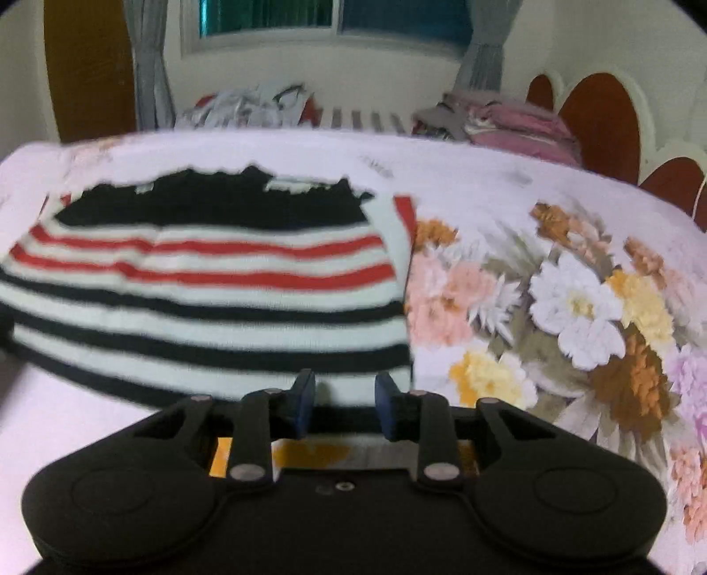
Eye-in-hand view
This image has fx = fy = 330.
Question: Let me know the depth of the bedsheet seen at <575, 310>. I need it in m. Round it.
Answer: 0.26 m

Question: Looking at this photo, what's the depth of point <465, 426>? I need it in m. Round it.
Answer: 0.09 m

Question: What is the depth value of point <149, 146>? I need it in m. Round it.
Answer: 0.45 m

